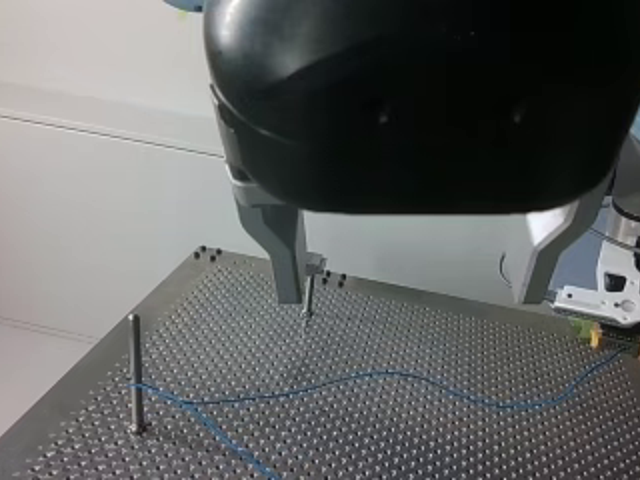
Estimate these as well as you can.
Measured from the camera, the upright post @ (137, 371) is 68.9 cm away.
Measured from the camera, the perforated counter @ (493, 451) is 74.2 cm away.
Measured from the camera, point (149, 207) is 171.1 cm away.
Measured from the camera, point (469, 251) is 152.8 cm away.
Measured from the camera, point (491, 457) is 73.2 cm away.
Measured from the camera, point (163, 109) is 186.4 cm away.
